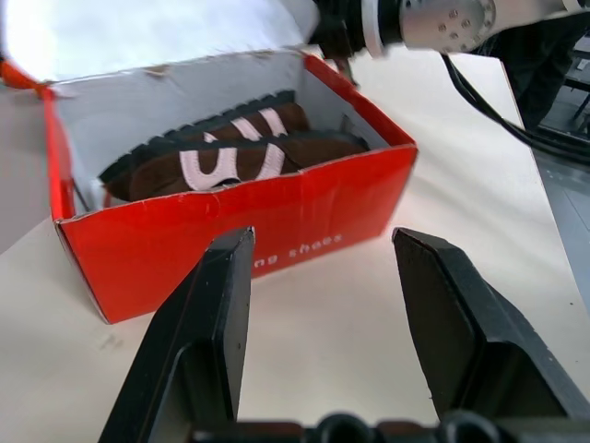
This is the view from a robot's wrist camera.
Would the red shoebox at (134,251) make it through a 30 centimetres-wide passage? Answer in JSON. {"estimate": true}
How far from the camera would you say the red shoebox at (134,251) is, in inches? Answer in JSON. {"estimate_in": 7.0}
